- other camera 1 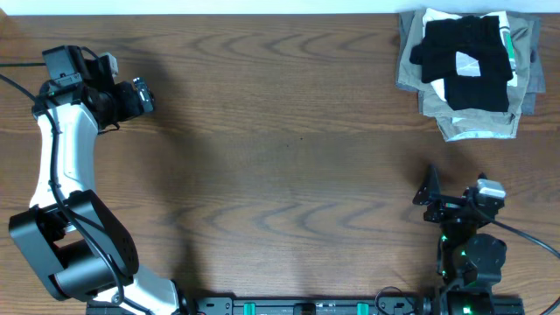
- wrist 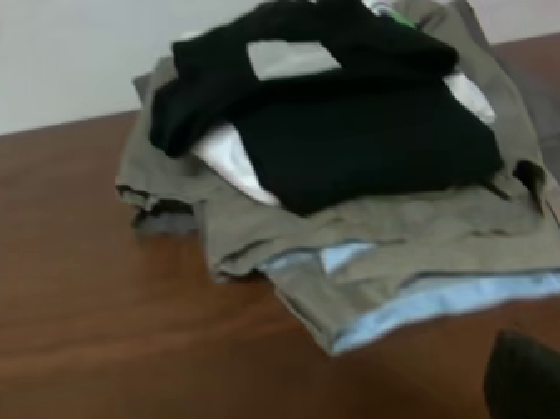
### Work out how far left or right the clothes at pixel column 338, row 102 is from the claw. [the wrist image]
right by 7.5 centimetres

